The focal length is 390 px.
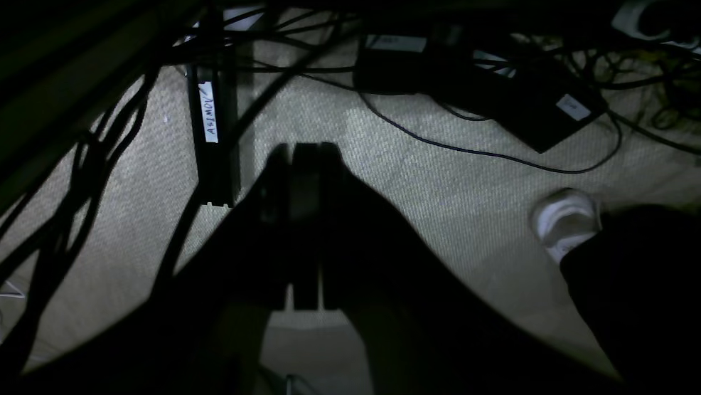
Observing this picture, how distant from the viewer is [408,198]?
744 millimetres

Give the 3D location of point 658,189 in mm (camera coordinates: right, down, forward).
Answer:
(564, -15, 729)

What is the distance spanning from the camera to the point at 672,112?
24.66 inches

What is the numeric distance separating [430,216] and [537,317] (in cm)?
44.2

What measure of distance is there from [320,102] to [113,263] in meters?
0.64

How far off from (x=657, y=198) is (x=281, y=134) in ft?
2.30

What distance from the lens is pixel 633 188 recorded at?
2.387 ft

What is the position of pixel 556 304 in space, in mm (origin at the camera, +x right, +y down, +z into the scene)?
(487, 253, 942)

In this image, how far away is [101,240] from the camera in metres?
0.82

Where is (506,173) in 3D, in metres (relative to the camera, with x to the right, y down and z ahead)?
(0.280, -0.044, 0.710)

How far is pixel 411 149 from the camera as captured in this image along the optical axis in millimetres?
679

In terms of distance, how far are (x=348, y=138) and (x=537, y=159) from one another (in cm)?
33.2

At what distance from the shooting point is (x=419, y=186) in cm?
72.8

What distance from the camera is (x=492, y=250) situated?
0.83 m

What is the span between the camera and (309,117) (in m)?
0.63

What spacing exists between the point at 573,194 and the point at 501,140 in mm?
182

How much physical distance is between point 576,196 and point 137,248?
0.90m

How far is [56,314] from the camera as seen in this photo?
39.21 inches
